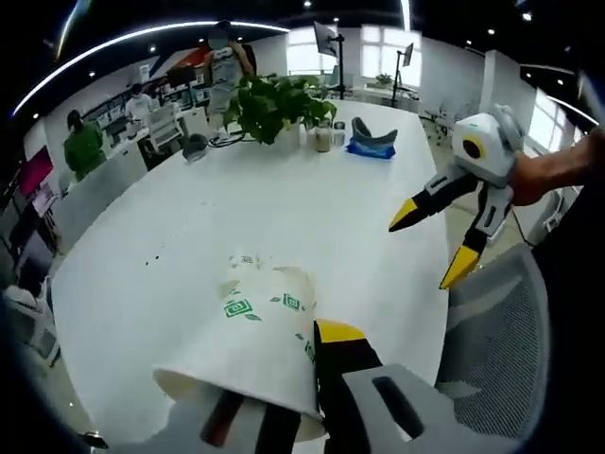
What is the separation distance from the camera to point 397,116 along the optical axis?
1.215 metres

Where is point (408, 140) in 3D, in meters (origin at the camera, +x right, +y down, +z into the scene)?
(0.504, -0.430, 0.832)

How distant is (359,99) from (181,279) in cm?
372.6

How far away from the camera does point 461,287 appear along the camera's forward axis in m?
0.277

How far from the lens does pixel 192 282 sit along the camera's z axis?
13.13 inches

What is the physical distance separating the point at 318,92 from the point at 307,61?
549.7 centimetres

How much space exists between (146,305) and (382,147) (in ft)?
2.679

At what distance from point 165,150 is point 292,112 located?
2546 millimetres

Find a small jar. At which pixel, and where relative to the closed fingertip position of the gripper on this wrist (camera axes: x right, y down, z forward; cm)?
(323, 137), offset (6.3, -38.1, 56.1)

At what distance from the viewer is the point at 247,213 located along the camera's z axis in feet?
1.545

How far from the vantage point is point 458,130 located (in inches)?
5.69

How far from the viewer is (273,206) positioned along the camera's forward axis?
19.12 inches

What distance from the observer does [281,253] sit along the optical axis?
38.4cm

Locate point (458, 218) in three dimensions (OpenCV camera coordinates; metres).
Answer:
(1.505, -0.081, 1.563)

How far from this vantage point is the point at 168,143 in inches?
80.07

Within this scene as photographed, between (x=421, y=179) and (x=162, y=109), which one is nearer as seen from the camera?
(x=421, y=179)

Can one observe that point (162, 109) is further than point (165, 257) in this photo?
Yes

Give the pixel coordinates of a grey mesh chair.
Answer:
(501,350)

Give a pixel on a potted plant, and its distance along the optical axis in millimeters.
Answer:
[274, 104], 542 millimeters

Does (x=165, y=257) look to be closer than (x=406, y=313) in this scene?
No
